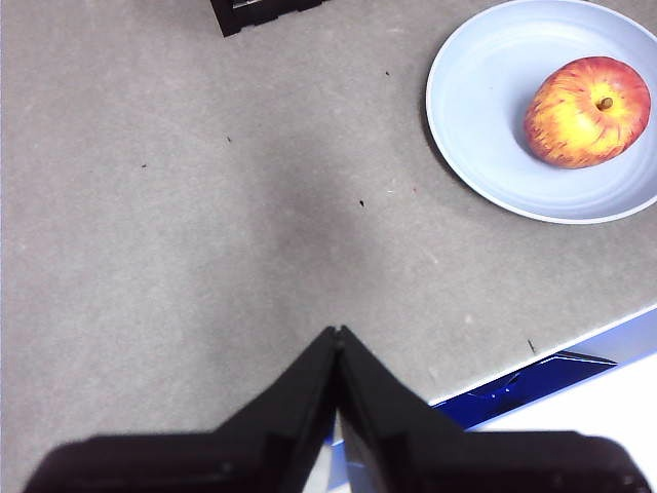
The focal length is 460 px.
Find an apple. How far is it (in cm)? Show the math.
Pixel: (587, 113)
Endpoints: (563, 67), (609, 159)
Size in pixels = sqrt((609 - 563)^2 + (159 - 67)^2) = 103 px
True size ≈ 7.1 cm
Distance from the camera = focal length * true size / size in pixels = 460 * 7.1 / 103 = 31.7 cm
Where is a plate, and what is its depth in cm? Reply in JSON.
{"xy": [489, 69], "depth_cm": 38.5}
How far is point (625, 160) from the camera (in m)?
0.355
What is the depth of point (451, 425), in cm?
8.1
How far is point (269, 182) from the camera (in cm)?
37.1
